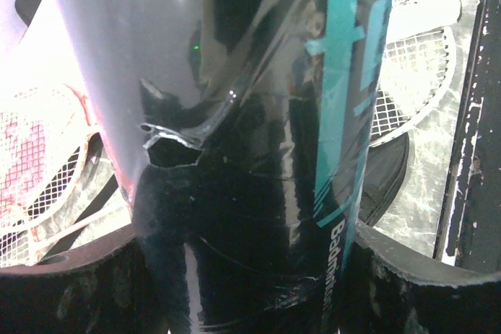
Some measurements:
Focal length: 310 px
Q: To help a person at the camera spot the glossy dark tube at x=231, y=76, should I tell them it's left or right of the white-framed racket at x=418, y=64?
a. right b. left
A: b.
Q: If a torch held at the camera lights two identical objects, which ends up lit more strongly, the white-framed racket at x=418, y=64 or the glossy dark tube at x=231, y=76?
a. the glossy dark tube b. the white-framed racket
A: a.
Q: Nudging the white-framed racket at x=418, y=64 so it sits nearer the image's vertical centre line means moving it which way, right or left?
a. left b. right
A: a.
